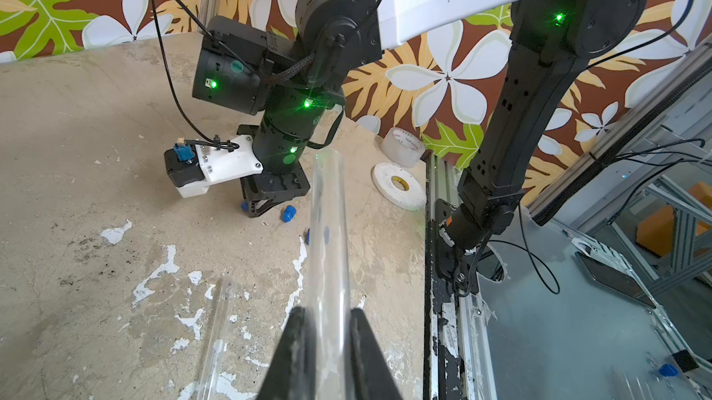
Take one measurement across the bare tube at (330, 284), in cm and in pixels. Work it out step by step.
Physical size ≈ 1.5 cm
Edges: (303, 286), (348, 284)
Size in pixels = √((348 − 303)² + (286 − 284)²) = 45 px
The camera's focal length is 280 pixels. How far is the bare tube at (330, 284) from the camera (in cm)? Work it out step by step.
Distance from the camera = focal length × physical size ÷ size in pixels = 280 × 1.5 ÷ 45 = 9.3 cm
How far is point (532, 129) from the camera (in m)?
0.357
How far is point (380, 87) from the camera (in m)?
0.754
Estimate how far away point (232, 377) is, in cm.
26.0
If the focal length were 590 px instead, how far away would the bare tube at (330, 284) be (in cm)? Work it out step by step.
Distance from the camera = focal length × physical size ÷ size in pixels = 590 × 1.5 ÷ 45 = 19.7 cm
